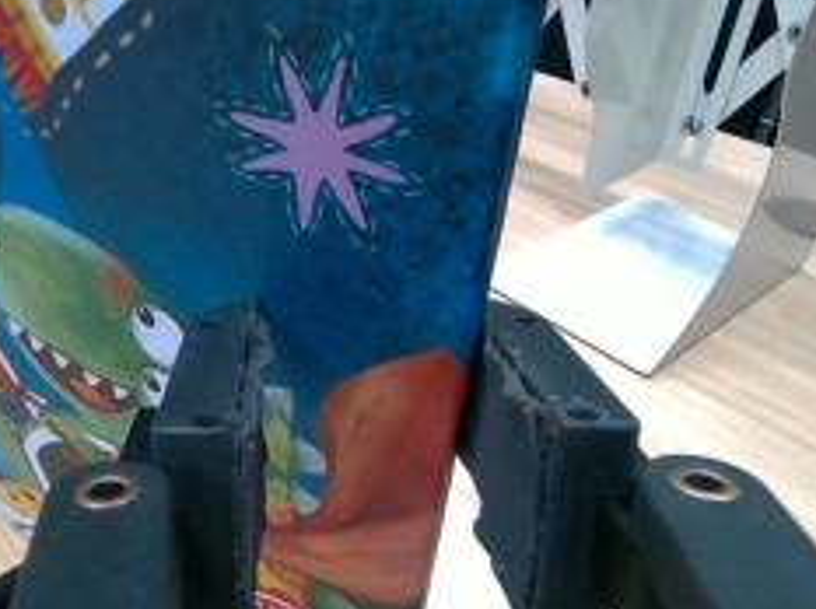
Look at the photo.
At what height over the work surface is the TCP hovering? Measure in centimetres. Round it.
11
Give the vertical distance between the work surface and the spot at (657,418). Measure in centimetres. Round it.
0
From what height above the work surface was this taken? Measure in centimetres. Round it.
18
